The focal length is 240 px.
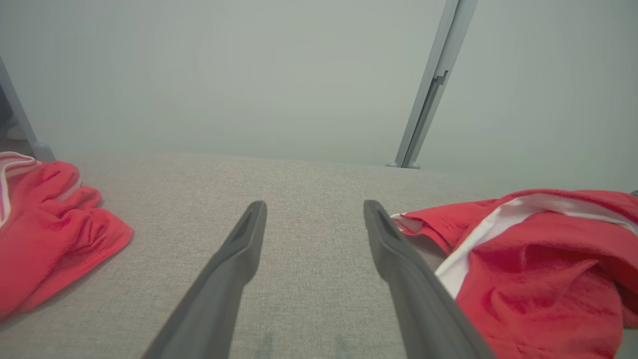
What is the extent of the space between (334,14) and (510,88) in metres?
0.518

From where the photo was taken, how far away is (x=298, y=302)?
184 millimetres

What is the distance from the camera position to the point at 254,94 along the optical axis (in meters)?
0.590

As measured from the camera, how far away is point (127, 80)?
539mm

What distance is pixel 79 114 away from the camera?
0.564 meters

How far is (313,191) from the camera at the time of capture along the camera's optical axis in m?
0.315

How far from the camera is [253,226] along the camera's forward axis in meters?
0.089

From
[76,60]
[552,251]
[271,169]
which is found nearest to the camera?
[552,251]

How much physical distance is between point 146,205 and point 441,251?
0.309 metres

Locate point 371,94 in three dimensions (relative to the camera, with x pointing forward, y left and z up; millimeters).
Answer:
(623, -133, 245)

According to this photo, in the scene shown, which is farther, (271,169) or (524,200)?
(271,169)

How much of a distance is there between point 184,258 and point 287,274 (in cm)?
8.9

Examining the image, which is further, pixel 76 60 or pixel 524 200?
pixel 76 60

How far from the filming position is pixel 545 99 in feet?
2.209

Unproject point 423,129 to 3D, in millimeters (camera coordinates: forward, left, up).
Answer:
(701, -299, 177)

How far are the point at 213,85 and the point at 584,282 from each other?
67.9 centimetres

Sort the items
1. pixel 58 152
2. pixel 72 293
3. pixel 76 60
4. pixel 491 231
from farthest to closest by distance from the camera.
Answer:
pixel 58 152 > pixel 76 60 > pixel 491 231 > pixel 72 293

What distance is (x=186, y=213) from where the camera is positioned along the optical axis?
0.250 m

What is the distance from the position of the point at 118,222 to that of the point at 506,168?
3.261 feet

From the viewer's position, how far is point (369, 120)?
660mm

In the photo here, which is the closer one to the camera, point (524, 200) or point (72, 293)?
point (72, 293)

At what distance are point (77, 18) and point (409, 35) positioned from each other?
0.712 meters

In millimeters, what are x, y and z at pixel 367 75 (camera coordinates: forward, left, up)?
(595, -117, 284)
